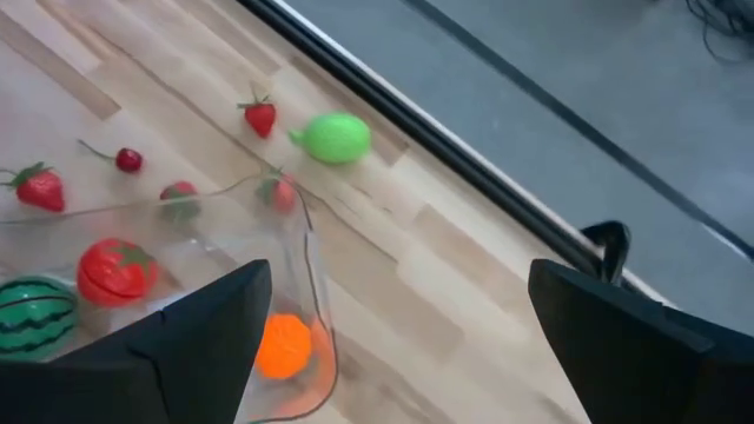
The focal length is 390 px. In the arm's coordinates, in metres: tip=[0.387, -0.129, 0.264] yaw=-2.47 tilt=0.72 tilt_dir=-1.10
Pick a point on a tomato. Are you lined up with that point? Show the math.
Tomato: at (119, 270)
Going straight down, the gripper lands at: (338, 327)
Error right in the picture ≈ -0.174 m
Error up in the picture ≈ 0.036 m
Picture right, in the arm's axes = (cos(yaw), sin(yaw)) = (cos(-2.47), sin(-2.47)) = (-0.783, -0.622)
Picture up, in the arm's axes = (-sin(yaw), cos(yaw)) = (0.622, -0.783)
Move = error right × picture right + error up × picture up = -0.174 × (-0.783, -0.622) + 0.036 × (0.622, -0.783) = (0.159, 0.080) m
New position = tip + move = (0.387, -0.129) + (0.159, 0.080) = (0.546, -0.049) m
Length of the move = √(0.159² + 0.080²) = 0.178 m
Lined up (within 0.02 m)? 0.178 ≥ 0.02, so no
